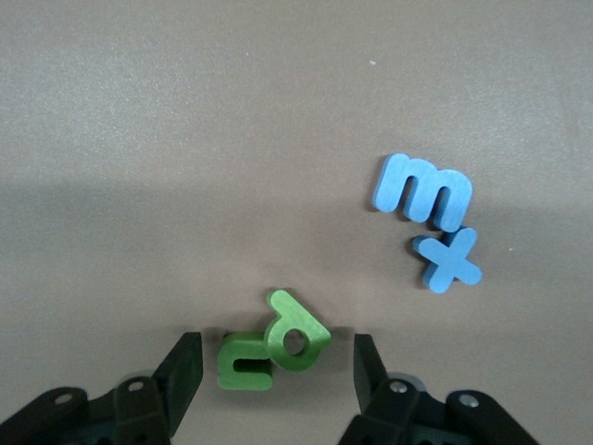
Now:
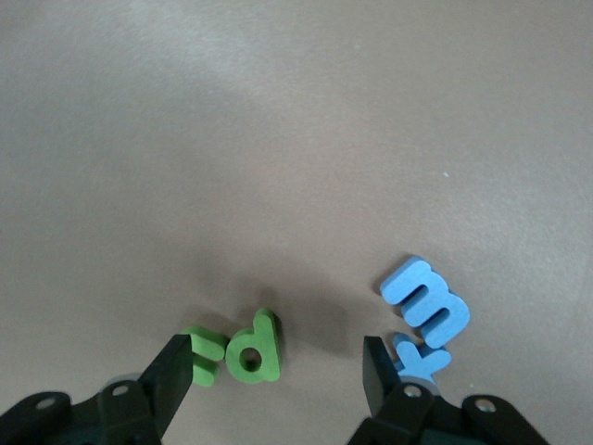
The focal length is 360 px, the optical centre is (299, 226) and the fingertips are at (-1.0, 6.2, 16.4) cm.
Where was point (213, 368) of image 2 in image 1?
[268, 368]
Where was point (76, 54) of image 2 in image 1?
out of view
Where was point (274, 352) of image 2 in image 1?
[314, 321]
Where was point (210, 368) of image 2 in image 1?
[266, 370]
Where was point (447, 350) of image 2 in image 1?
[468, 227]
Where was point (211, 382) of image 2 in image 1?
[270, 383]
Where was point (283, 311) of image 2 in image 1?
[295, 279]
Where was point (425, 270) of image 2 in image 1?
[404, 161]
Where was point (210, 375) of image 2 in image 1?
[267, 376]
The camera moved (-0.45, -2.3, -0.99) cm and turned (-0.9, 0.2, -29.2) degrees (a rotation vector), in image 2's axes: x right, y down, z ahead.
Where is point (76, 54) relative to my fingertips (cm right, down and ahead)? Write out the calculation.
In image 1: out of view, so can't triangulate
Estimated depth ~ 15.5 cm
Right of the camera = (x - centre x) * depth / focal length = (76 - 299) * 15.5 / 360 = -9.6 cm
Down from the camera = (y - centre y) * depth / focal length = (54 - 226) * 15.5 / 360 = -7.4 cm
Offset = (right, down, depth) - fingertips = (-9.6, -7.4, 15.5) - (-1.0, 6.2, 16.4) = (-8.6, -13.6, -0.9) cm
Between the fingers? no
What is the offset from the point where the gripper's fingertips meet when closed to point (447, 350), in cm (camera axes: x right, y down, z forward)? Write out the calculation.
In image 1: (468, 227)
Lens distortion: small
Without the rotation = (468, 227) rotated by (0.9, -0.2, 29.2) degrees = (446, 303)
Disparity in y = 303 - 350 = -47 px
Pixels from centre = 303 - 226 = 77 px
Depth = (focal length * move down - pixels from centre * move ahead) / disparity = (360 * (-2.3) - 77 * (-0.99)) / (-47) = (-828 - (-76.23)) / (-47) = -751.77 / (-47) = 16.0 cm
Right of the camera = (x - centre x) * depth / focal length = (447 - 299) * 16.0 / 360 = 6.6 cm
Down from the camera = (y - centre y) * depth / focal length = (350 - 226) * 16.0 / 360 = 5.5 cm
Offset = (right, down, depth) - fingertips = (6.6, 5.5, 16.0) - (-1.0, 6.2, 16.4) = (7.6, -0.7, -0.4) cm
Between the fingers? no
